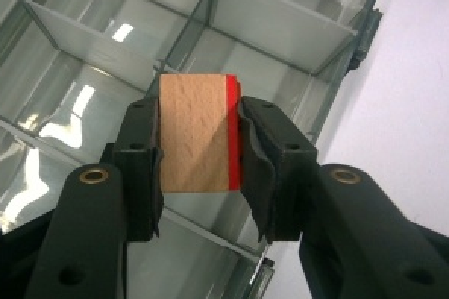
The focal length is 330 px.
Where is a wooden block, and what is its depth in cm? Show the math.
Pixel: (197, 96)
Opposite edges: (200, 75), (200, 191)
Span in the image = 191 - 75 = 116 px
Physical span ≈ 3.2 cm
Depth = focal length * physical span / span in the image = 330 * 3.2 / 116 = 9.1 cm
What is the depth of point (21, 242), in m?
0.067
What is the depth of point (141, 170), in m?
0.073
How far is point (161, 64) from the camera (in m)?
0.128
